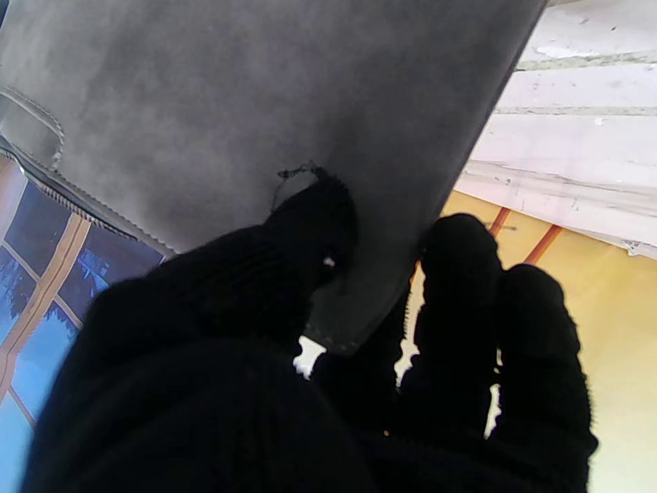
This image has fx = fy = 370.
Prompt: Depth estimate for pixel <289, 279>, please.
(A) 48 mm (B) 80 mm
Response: B

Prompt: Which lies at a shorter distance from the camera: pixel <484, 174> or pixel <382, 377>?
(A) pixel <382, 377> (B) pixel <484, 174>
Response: A

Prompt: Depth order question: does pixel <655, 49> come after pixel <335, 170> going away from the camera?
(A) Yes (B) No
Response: A

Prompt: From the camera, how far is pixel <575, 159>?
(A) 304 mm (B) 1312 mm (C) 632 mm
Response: A

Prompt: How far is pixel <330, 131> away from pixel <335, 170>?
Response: 14 mm

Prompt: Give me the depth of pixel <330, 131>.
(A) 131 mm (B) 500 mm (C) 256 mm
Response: A

